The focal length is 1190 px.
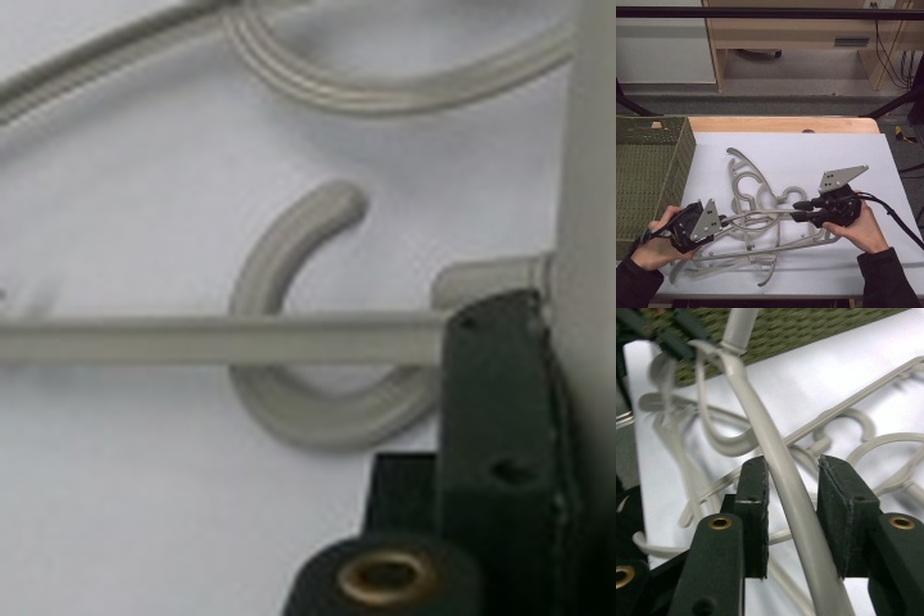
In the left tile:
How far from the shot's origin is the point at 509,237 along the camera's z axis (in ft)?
0.825

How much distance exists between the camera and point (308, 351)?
0.801 ft

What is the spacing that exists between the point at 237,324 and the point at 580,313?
0.532 ft

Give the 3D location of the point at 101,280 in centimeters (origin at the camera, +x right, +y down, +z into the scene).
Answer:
(-5.0, -0.7, 30.6)

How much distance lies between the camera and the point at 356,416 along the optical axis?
249 mm

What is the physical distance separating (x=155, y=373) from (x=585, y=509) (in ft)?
0.668

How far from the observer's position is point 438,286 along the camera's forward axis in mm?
246

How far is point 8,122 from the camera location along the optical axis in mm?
335

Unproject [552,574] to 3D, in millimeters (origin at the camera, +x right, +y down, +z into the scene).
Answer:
(17, 18, 78)

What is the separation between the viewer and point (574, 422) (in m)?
0.094

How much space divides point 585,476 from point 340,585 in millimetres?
28

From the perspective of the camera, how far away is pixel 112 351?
27.5 cm

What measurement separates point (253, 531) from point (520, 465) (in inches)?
7.14

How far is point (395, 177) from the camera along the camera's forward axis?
27.3cm

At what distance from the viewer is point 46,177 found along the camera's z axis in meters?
0.330

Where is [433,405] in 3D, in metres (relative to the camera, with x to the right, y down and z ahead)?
(0.027, 0.020, 0.245)
